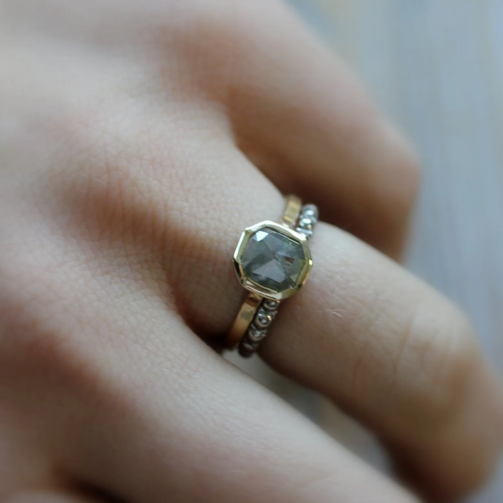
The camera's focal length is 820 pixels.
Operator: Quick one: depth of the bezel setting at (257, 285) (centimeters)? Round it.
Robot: 9 cm
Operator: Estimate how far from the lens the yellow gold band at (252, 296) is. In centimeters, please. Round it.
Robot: 9 cm
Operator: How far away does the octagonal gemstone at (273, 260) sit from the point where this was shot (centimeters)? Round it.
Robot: 9 cm
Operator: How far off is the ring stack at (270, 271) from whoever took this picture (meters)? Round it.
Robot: 0.09 m
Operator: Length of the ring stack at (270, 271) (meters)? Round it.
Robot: 0.02 m
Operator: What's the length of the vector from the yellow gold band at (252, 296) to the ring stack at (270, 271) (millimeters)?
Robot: 4 mm
